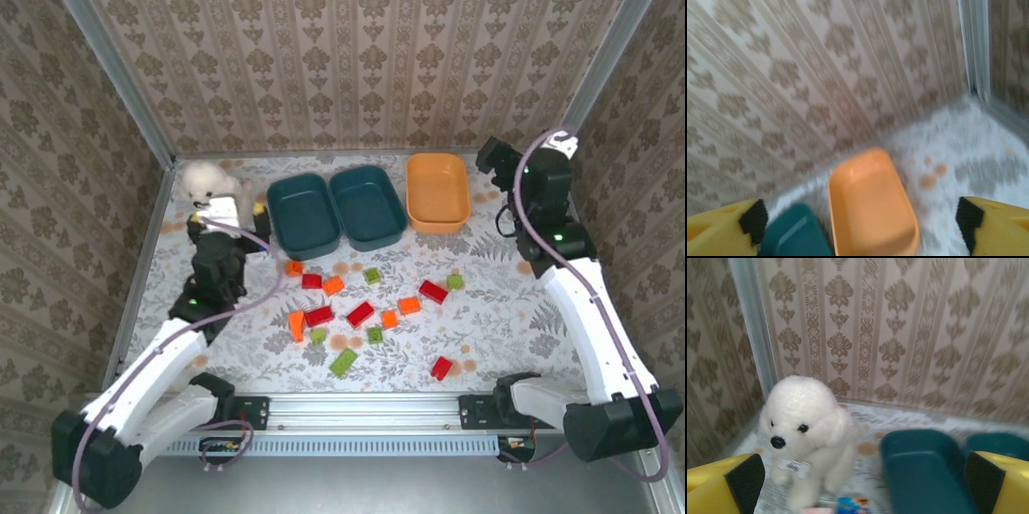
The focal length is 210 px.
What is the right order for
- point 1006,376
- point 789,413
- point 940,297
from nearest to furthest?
point 789,413
point 940,297
point 1006,376

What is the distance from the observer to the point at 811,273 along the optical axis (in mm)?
478

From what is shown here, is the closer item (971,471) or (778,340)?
(971,471)

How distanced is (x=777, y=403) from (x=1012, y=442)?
48.3 centimetres

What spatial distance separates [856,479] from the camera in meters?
0.41

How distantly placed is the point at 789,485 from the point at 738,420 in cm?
26.7

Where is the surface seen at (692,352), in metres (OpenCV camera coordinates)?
(-0.318, -0.064, 0.390)

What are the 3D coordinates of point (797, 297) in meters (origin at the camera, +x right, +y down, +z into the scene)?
(-0.153, -0.220, 0.513)

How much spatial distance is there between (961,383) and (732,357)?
1.942ft

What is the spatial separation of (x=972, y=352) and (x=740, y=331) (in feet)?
1.91

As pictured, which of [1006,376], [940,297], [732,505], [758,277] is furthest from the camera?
[1006,376]

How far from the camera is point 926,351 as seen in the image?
534 millimetres

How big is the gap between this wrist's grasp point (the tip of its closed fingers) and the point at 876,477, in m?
0.35

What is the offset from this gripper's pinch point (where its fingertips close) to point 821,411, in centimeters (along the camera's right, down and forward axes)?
(-5.7, 0.2, 20.3)

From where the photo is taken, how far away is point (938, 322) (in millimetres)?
490

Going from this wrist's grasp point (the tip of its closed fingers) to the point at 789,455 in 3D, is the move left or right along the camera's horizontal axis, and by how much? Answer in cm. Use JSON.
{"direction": "left", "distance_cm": 9.9}

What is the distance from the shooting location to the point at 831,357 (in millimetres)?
587

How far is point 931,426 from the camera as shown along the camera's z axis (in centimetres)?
54.3

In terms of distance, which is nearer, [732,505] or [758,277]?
[732,505]

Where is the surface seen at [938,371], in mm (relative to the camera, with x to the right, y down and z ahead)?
(211, -40, 556)

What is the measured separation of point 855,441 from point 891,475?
9.9cm

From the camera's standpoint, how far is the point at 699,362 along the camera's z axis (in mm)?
409

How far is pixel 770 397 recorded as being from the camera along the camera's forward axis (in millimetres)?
298

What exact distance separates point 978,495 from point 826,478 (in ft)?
1.09

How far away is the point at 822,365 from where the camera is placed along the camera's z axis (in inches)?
23.91

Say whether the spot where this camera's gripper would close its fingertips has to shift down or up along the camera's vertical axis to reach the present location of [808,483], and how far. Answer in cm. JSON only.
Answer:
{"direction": "down", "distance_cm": 12.6}

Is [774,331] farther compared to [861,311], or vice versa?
[774,331]
